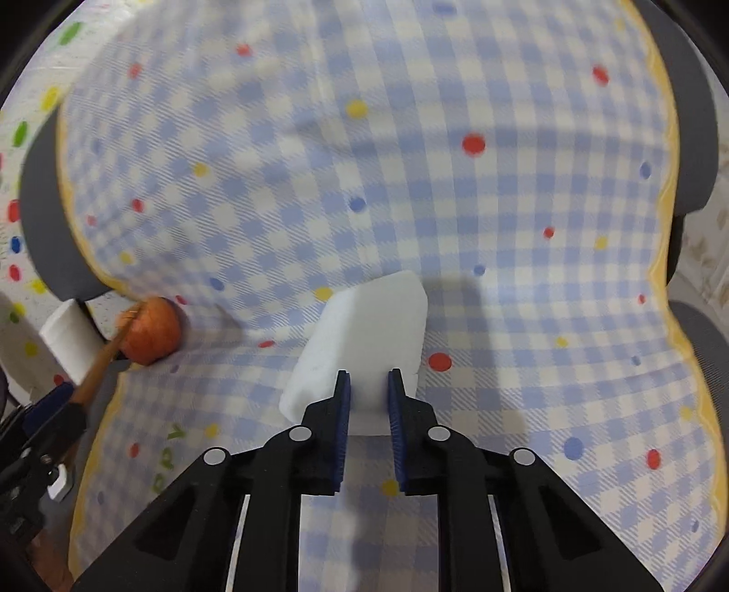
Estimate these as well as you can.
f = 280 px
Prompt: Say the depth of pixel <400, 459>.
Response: around 7.4 cm

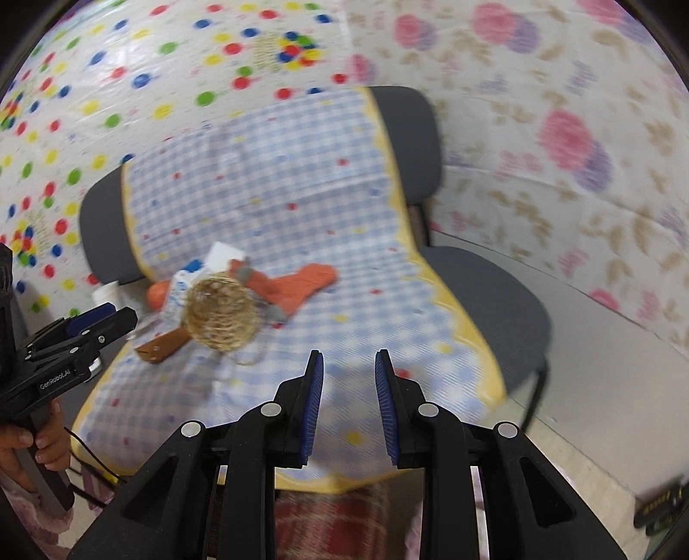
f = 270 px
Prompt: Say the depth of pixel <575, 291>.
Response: around 38.1 cm

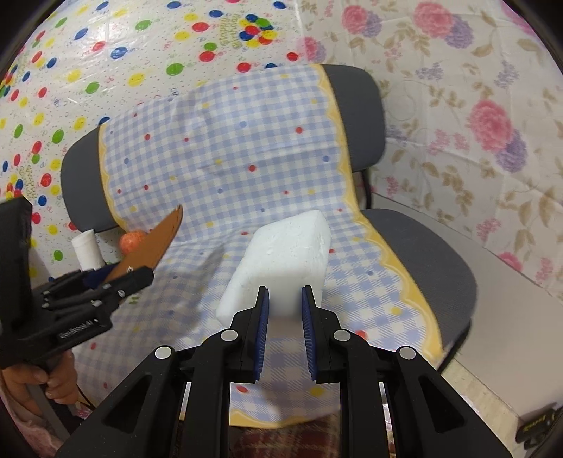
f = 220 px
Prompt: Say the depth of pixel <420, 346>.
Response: around 18.5 cm

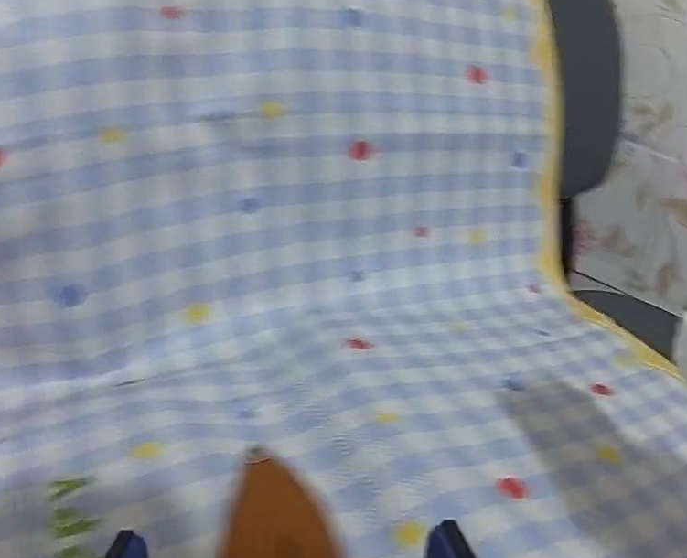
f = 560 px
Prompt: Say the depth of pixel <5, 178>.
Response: around 26.8 cm

